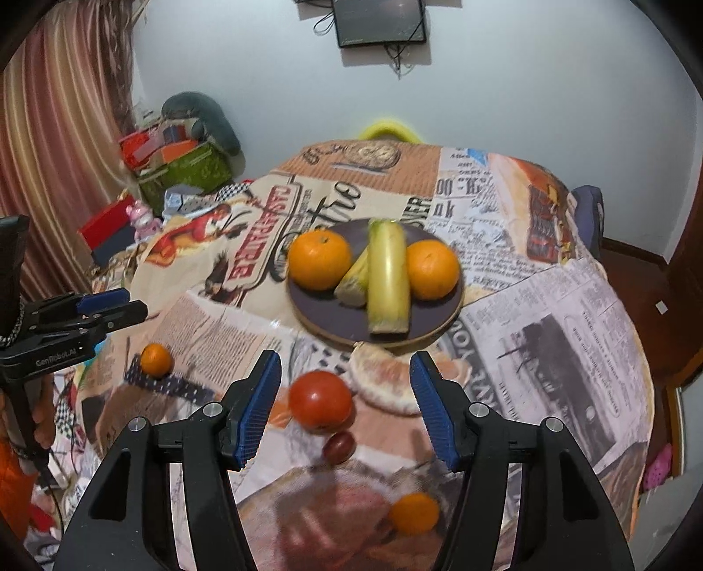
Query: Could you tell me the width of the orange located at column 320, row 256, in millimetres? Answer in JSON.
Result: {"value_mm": 65}
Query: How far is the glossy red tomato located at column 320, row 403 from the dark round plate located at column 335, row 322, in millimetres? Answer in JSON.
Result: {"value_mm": 96}
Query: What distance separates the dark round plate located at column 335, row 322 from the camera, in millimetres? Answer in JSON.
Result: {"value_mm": 260}
